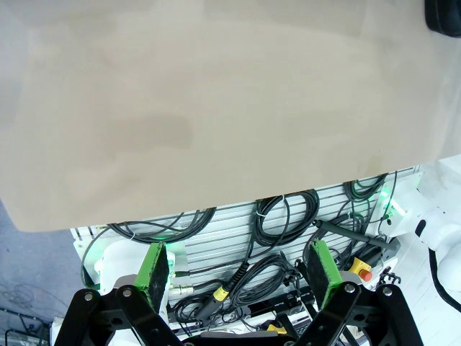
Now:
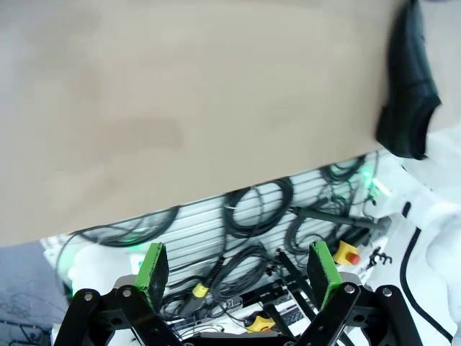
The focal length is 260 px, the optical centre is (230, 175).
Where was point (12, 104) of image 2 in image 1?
[83, 91]
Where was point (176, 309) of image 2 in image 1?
[192, 311]
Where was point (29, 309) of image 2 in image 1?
[32, 300]
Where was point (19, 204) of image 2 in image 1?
[72, 190]
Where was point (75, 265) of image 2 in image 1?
[104, 259]
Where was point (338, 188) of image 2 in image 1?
[358, 206]
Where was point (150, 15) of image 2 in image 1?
[227, 30]
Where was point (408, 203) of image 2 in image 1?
[423, 221]
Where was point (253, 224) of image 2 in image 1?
[278, 233]
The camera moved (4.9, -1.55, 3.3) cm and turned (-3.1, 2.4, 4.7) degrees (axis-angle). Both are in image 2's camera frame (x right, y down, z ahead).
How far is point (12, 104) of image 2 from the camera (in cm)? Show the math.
Same point in image 1: (83, 91)
Lens distortion: too large to triangulate
Estimated depth ≈ 18.8 cm
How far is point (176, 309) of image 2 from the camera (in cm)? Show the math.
Same point in image 1: (192, 311)
Lens distortion: too large to triangulate
Estimated depth ≈ 68.0 cm
